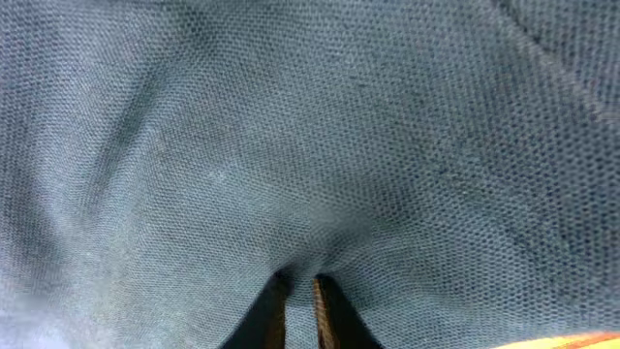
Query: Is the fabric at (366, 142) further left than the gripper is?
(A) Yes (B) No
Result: (B)
